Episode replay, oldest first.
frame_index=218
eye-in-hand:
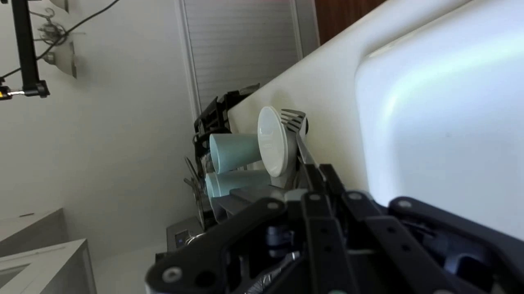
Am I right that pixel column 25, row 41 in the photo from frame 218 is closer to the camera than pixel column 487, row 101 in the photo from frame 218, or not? no
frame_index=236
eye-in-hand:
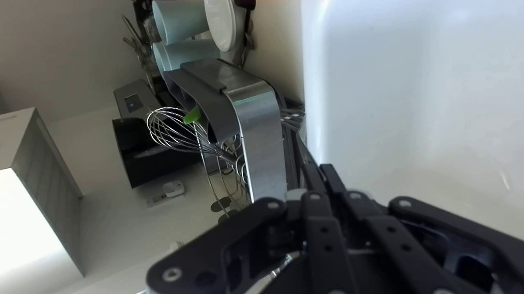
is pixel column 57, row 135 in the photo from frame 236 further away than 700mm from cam yes
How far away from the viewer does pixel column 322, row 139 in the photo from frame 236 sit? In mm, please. Looks like 463mm.
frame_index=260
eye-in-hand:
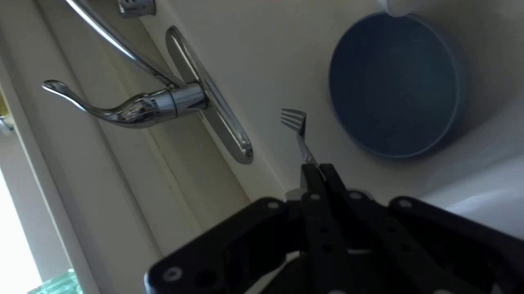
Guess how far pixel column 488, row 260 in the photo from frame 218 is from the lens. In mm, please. 96mm or so.
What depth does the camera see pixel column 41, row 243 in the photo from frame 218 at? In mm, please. Roughly 1371mm from the viewpoint.
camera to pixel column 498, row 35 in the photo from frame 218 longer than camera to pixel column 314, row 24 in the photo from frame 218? no
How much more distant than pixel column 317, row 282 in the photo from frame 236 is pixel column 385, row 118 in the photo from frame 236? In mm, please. I'd say 408mm.
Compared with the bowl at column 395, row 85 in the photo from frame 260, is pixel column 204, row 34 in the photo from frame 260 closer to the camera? no
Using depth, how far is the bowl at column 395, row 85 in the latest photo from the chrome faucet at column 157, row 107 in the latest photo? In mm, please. Approximately 311mm.
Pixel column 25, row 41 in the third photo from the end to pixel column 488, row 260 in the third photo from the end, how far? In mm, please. About 842mm, straight-line.
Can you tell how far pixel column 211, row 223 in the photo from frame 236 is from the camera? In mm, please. Roughly 791mm.
